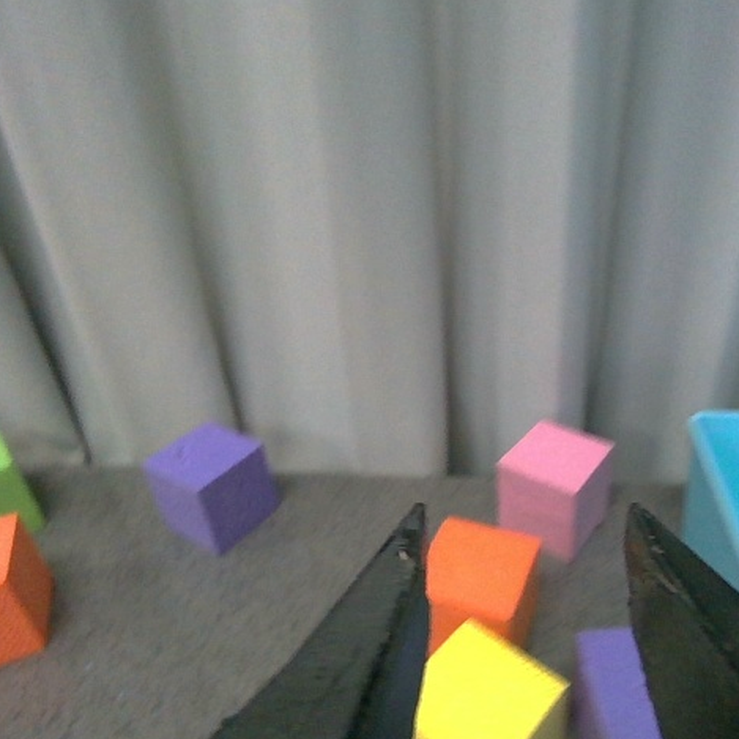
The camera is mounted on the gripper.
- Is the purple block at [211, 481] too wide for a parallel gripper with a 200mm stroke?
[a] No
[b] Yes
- [a]
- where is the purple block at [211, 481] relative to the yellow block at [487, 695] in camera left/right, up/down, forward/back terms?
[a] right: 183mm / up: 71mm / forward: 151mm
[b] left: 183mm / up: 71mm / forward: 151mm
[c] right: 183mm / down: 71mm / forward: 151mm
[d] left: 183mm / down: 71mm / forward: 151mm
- [b]
